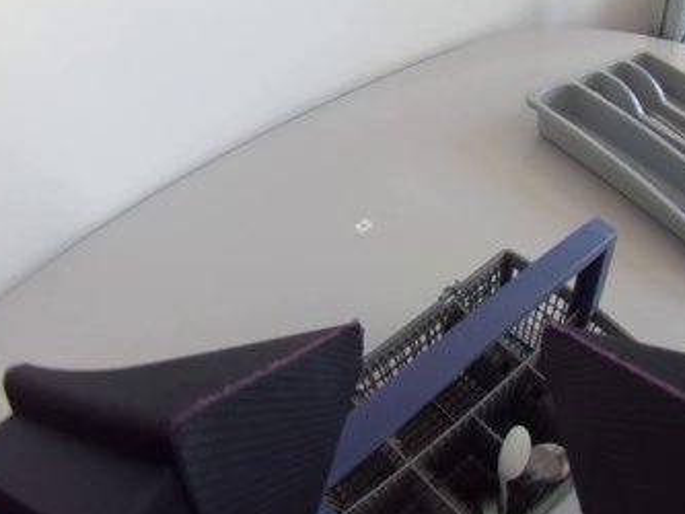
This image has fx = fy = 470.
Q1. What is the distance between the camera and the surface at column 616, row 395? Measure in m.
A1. approx. 0.067 meters

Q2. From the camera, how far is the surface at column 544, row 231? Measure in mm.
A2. approx. 482 millimeters

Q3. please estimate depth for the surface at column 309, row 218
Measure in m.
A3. approx. 0.567 meters

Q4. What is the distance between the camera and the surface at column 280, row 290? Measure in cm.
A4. approx. 50.8 centimeters

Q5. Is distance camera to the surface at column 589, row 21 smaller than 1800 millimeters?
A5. yes

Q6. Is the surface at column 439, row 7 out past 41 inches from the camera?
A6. no

